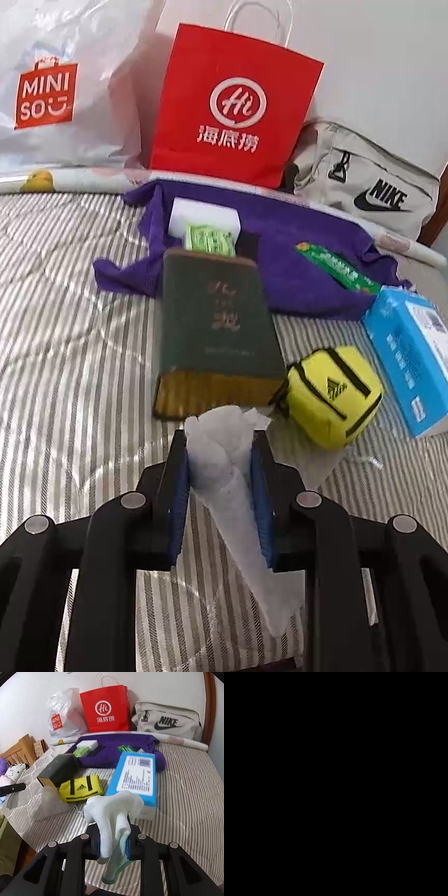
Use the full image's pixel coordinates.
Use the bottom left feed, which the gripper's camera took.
Estimate how far from the lens the green cuff at <111, 810> is. I need it in centimetres. Format: JSON -> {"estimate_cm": 9.5}
Point <32, 747> and point <72, 799>: which of them is farther from the lens? Format: JSON -> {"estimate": "point <32, 747>"}
How far away from the viewer does point <186, 760> sit, in centimetres? Format: JSON -> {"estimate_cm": 31.7}
the depth at point <58, 781>, in centimetres? Format: JSON -> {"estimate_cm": 26.7}
Could you tell me how far apart point <58, 781> and the green cuff at <111, 810> really are, in centimetres? Format: JSON -> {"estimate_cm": 22.9}
